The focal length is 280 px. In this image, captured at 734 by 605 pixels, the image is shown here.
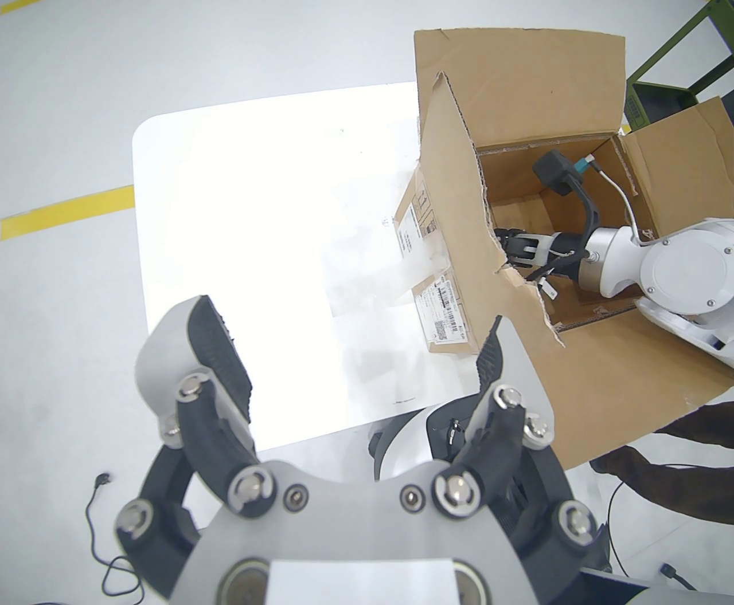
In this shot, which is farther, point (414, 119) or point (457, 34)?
point (414, 119)

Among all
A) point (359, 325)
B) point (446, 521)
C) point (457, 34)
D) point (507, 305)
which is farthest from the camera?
point (359, 325)

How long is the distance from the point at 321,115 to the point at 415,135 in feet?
0.590

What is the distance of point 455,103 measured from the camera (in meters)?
0.189

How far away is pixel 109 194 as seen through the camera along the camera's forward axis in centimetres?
103.2

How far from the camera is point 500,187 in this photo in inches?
17.33

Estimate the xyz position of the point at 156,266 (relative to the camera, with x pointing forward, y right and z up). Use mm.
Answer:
(428, -320, 64)

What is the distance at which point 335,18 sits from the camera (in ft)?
4.160

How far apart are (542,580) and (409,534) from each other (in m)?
0.033

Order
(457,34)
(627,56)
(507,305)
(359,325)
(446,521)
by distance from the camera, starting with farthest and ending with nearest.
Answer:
1. (627,56)
2. (359,325)
3. (457,34)
4. (507,305)
5. (446,521)

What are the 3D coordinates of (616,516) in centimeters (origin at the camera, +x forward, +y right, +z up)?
(102.6, 109.5, -88.5)

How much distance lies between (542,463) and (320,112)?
598 mm

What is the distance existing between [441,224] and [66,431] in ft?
4.642

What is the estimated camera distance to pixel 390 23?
1.298 metres

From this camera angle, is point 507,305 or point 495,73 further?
point 495,73

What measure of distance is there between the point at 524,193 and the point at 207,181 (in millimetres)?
562

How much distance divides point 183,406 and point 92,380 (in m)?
1.291

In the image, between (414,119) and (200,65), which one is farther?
(200,65)

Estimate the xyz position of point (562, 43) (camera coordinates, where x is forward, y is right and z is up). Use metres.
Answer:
(0.292, 0.246, 0.312)

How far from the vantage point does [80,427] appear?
0.922m

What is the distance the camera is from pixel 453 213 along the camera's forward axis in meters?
0.238

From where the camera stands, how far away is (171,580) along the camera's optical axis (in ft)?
0.177

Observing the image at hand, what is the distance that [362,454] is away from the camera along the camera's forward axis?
90.8 cm
